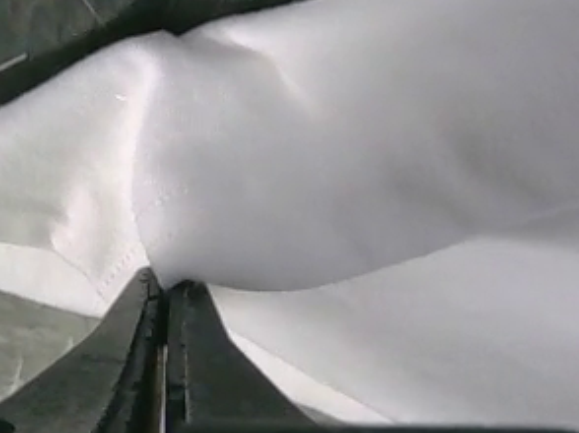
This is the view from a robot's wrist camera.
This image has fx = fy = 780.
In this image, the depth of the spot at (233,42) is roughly 13.5 centimeters.
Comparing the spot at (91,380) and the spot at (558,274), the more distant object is the spot at (558,274).
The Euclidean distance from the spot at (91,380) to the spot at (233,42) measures 6.9 centimeters.
